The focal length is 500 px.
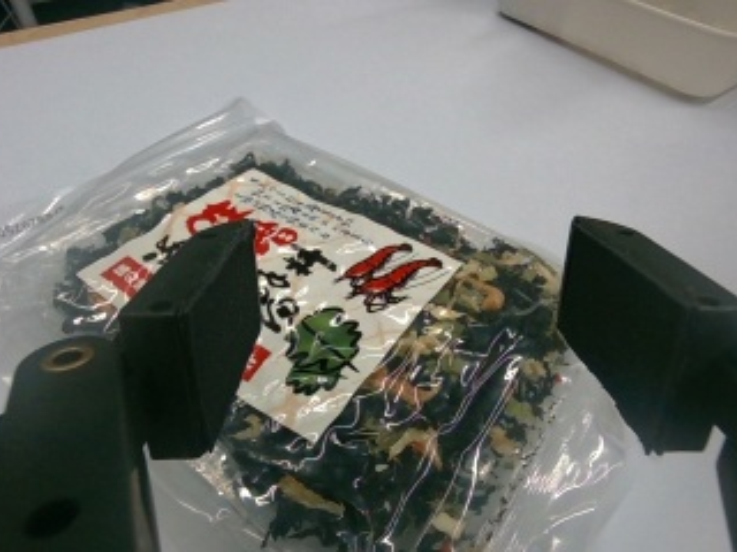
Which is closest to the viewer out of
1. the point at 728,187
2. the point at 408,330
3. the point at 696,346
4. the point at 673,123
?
the point at 696,346

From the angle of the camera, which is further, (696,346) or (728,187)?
(728,187)

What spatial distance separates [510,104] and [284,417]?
285mm

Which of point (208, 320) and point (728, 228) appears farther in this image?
point (728, 228)

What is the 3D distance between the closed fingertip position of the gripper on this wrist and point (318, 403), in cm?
7.6

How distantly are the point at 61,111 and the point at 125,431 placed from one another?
32.3cm

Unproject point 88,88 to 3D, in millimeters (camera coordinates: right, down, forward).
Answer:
(-185, -125, 334)

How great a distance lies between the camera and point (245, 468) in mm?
155

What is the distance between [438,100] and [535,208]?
12.3cm

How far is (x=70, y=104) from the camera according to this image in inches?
12.56

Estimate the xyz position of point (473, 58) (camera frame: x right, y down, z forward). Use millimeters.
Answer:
(85, -177, 402)

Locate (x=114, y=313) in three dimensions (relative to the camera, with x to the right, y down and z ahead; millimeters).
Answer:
(-95, 14, 189)

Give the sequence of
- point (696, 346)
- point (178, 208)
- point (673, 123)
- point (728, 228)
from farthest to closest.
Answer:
point (673, 123) → point (728, 228) → point (178, 208) → point (696, 346)

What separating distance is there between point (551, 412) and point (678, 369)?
0.109 m

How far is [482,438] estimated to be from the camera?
165 mm

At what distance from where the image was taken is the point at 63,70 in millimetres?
349

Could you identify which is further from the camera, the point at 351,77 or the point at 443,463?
the point at 351,77

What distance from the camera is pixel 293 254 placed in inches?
8.30

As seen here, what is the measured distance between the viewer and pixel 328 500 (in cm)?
14.7

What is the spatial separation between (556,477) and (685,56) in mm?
334

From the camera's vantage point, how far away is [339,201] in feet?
0.809

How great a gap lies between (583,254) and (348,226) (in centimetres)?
14.0

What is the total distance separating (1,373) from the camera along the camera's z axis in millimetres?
183

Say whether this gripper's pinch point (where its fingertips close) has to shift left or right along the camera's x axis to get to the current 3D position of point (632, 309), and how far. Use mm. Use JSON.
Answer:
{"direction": "right", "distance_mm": 38}

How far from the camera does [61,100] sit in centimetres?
32.1

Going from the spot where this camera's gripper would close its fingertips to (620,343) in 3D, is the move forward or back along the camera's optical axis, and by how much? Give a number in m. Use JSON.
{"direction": "back", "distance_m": 0.020}

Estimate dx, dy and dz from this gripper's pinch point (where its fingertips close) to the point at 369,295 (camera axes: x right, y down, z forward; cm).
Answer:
(-0.7, 1.2, 8.8)
